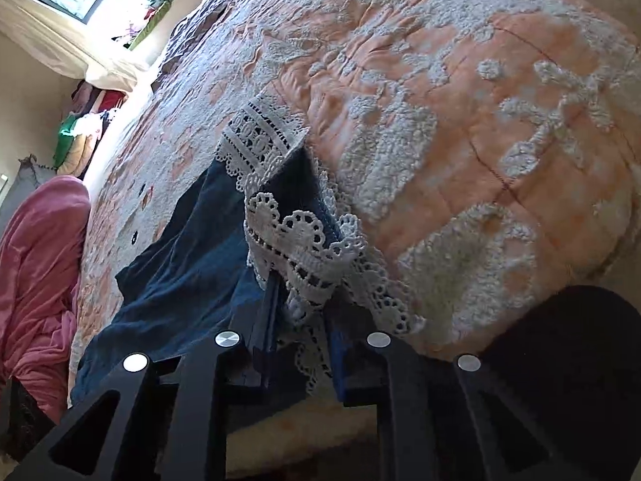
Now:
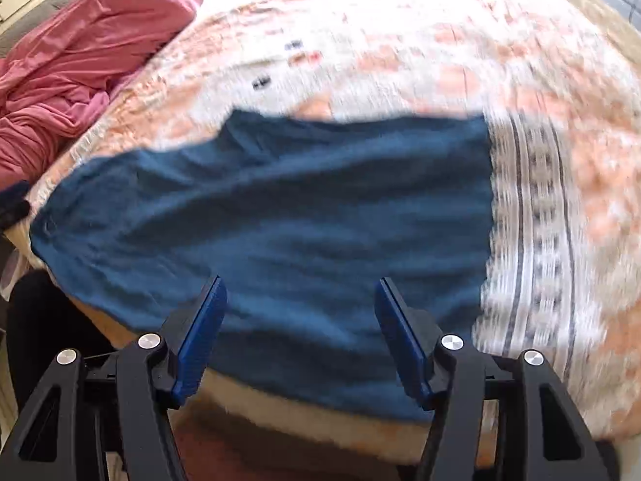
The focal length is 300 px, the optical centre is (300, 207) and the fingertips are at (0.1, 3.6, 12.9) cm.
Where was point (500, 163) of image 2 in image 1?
[234, 169]
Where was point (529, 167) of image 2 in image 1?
[251, 151]
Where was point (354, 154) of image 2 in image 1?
[172, 255]
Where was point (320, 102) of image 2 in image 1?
[161, 226]
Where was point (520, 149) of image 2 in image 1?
[238, 147]
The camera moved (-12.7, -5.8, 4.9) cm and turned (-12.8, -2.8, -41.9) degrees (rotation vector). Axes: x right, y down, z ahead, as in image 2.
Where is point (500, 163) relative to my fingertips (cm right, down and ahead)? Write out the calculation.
Same point in image 1: (234, 169)
Lens distortion: too large to triangulate
Estimated depth ~ 16.3 cm
Right of the camera ~ 13.1 cm
Down from the camera ~ -2.9 cm
Offset = (right, down, depth) - fingertips = (13.1, -2.9, 16.3) - (0.1, 3.6, 12.9) = (13.0, -6.5, 3.4) cm
Is that point where the fingertips would close? no
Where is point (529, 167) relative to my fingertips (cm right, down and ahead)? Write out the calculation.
Same point in image 1: (251, 151)
Lens distortion: too large to triangulate
Estimated depth ~ 15.5 cm
Right of the camera ~ 15.3 cm
Down from the camera ~ -2.7 cm
Offset = (right, down, depth) - fingertips = (15.3, -2.7, 15.5) - (0.1, 3.6, 12.9) = (15.2, -6.3, 2.6) cm
Is that point where the fingertips would close? no
